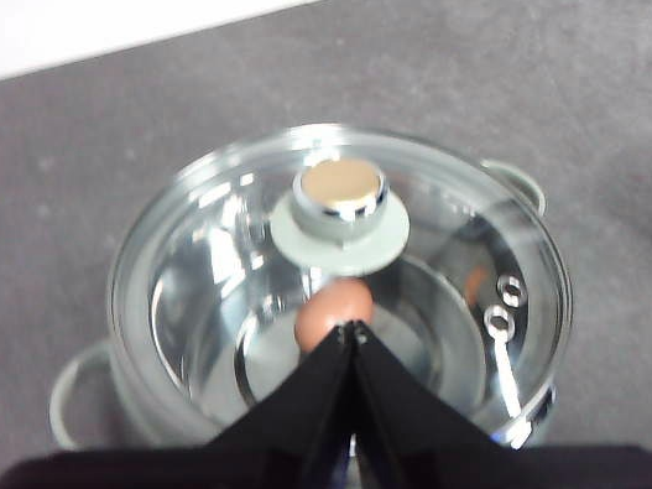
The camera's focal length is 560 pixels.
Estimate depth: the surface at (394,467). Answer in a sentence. The surface at (394,467) appears at a camera distance of 3.0 inches.
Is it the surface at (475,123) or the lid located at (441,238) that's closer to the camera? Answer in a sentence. Of the surface at (475,123) and the lid located at (441,238), nearest the camera position is the lid located at (441,238).
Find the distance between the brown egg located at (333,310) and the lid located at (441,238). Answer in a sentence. The segment joining the brown egg located at (333,310) and the lid located at (441,238) has a length of 4.6 inches.
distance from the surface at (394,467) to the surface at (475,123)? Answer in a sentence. The actual distance between the surface at (394,467) and the surface at (475,123) is close to 23.0 inches.
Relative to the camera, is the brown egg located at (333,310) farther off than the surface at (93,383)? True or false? False.
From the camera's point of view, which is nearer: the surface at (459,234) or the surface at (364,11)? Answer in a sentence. In this photo, of the surface at (459,234) and the surface at (364,11), the one closer to the camera is the surface at (459,234).
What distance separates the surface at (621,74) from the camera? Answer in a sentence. Along the camera's viewing axis, the surface at (621,74) is 26.5 inches out.
